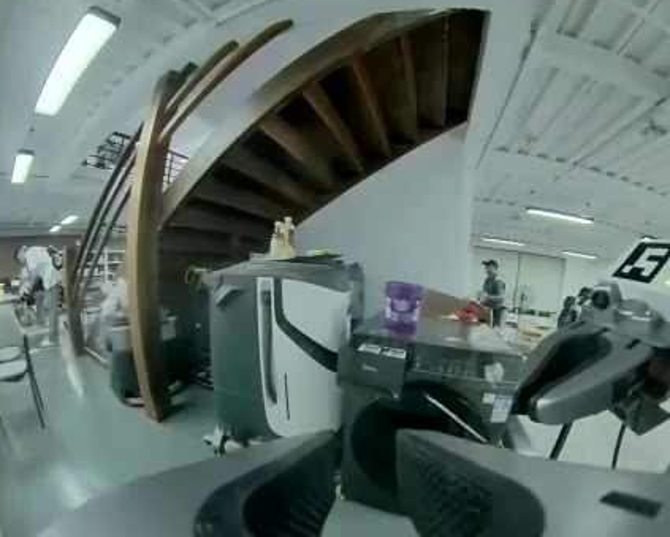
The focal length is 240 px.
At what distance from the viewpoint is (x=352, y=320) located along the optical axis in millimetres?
1868

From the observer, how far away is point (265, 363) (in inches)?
40.94

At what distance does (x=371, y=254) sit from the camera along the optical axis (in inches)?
89.95

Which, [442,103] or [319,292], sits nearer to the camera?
[319,292]

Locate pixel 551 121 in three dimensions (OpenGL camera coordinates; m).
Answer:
(1.994, 1.539, -1.630)

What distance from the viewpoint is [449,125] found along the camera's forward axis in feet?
6.595

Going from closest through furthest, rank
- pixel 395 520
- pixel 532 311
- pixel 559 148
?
pixel 395 520 → pixel 559 148 → pixel 532 311

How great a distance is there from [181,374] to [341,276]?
1781mm

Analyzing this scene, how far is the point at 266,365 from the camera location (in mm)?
1041

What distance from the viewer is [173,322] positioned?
5.911 feet

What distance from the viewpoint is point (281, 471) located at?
0.065 meters

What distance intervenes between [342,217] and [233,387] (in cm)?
180.0

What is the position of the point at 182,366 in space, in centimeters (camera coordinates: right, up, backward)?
(-137.0, -81.3, -183.9)

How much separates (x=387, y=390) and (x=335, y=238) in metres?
1.897

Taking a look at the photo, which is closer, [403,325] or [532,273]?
[403,325]

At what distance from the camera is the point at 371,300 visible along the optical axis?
7.445 feet

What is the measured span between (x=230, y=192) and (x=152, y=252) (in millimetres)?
695

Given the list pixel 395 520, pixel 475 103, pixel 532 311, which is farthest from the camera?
pixel 532 311

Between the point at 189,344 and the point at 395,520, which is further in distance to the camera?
the point at 189,344

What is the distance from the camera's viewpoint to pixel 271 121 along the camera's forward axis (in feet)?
4.365

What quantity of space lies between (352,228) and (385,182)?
1.800ft

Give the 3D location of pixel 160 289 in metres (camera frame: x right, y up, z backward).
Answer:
(-1.379, -0.117, -1.703)

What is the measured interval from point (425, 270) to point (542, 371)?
2.113 metres
